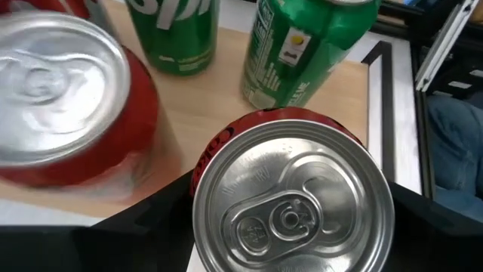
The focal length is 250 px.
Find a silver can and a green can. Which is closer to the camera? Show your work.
Silver can: pixel (294, 208), depth ≈ 7.1 cm
Green can: pixel (175, 23), depth ≈ 15.3 cm
Comparison: 7.1 < 15.3
Closer to the camera: silver can
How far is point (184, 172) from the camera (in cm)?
19.4
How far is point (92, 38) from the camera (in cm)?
8.5
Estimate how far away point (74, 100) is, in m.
0.076
